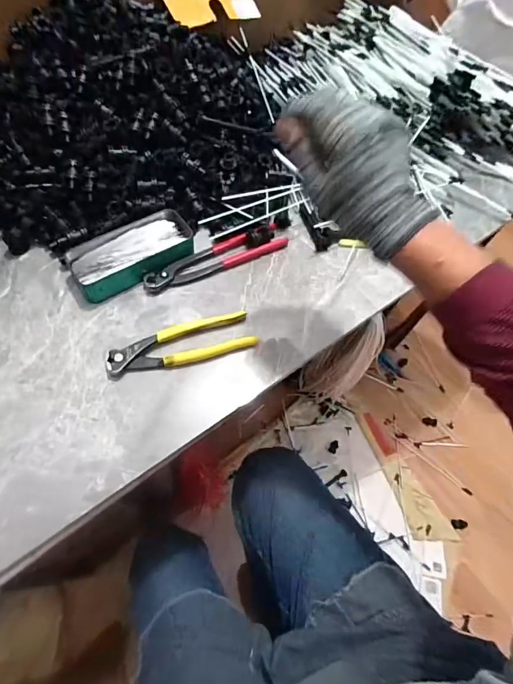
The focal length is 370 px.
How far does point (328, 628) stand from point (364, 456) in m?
0.747

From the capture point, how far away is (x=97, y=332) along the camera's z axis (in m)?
0.423

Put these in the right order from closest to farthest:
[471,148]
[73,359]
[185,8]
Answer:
1. [73,359]
2. [185,8]
3. [471,148]

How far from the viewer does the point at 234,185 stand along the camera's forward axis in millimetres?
520

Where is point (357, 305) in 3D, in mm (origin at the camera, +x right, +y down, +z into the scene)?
(126, -48, 474)

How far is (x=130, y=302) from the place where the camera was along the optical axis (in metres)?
0.446

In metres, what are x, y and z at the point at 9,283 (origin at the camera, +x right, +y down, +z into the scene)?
(-0.313, -0.076, 0.445)

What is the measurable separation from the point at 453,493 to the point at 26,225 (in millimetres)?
1277

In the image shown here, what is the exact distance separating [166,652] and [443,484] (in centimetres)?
98.3

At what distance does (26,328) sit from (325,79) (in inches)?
23.36

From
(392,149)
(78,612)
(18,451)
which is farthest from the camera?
(78,612)

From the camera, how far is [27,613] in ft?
3.210

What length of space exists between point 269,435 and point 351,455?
25.1 cm

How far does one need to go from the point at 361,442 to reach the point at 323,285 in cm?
82.2

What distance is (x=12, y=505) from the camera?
13.11 inches

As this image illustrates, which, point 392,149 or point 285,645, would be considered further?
point 285,645

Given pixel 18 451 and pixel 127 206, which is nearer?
pixel 18 451

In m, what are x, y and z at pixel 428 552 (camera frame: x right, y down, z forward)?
(0.459, 0.564, 1.053)

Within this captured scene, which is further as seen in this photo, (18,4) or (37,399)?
(18,4)

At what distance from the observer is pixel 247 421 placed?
1.153m

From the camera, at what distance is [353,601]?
452 millimetres

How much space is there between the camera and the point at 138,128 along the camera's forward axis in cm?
48.6

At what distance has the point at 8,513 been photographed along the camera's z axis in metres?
0.330
